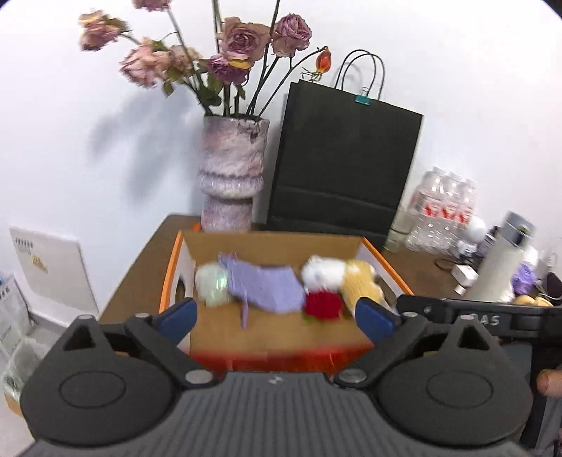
Placing cropped thumbnails of the pale green ball and the white flask side by side in their original left-to-right order, which would be at the right end, the pale green ball or the white flask?
the white flask
Which direction, right or left in the image, do you nudge the pale green ball to move it farther from the white flask?
left
